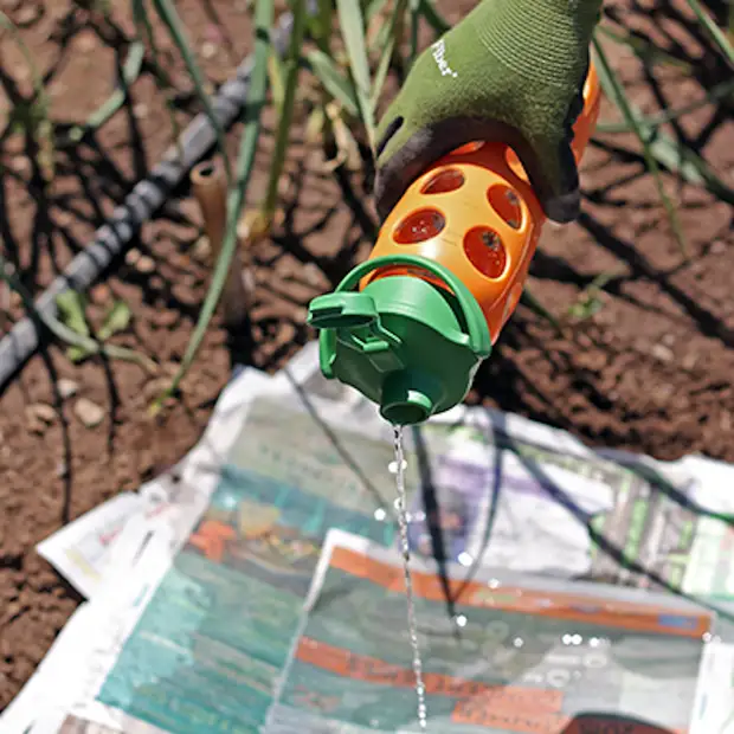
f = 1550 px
Would you say the green cap at x=403, y=337 or the newspaper at x=488, y=655 is farther from the camera? The newspaper is further.
How wide should I open the fingers to get around the orange plastic bottle at x=440, y=278? No need to be exact. Close to 7 cm.
depth from camera for the orange plastic bottle at x=440, y=278
No need to be exact. The orange plastic bottle at x=440, y=278 sits about 72 cm away.
I'd like to know the width of the green cap at x=403, y=337. No need to be exact. That'd be about 7 cm.
Measure how far the orange plastic bottle at x=440, y=278 and the newspaper at x=488, y=655 are from each other. No need to be exact. About 31 cm, straight-line.
